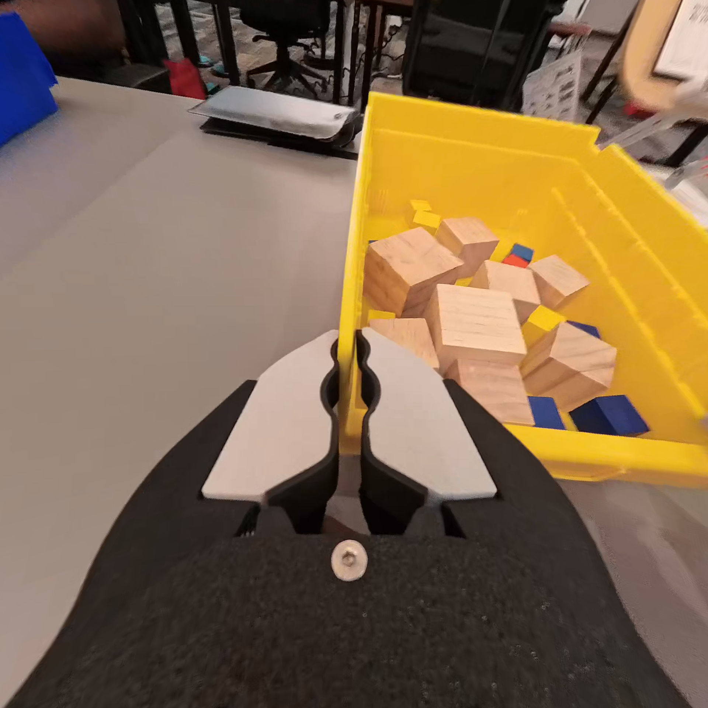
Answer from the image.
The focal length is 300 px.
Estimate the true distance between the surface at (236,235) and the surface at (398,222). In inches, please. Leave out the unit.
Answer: 6.8
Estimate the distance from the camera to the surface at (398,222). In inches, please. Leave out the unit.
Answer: 13.0
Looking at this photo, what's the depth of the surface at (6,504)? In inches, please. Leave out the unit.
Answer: 6.0
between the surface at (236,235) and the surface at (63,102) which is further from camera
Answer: surface at (63,102)
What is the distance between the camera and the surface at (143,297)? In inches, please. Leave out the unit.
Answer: 9.3
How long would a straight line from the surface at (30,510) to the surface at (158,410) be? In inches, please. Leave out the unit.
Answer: 2.8
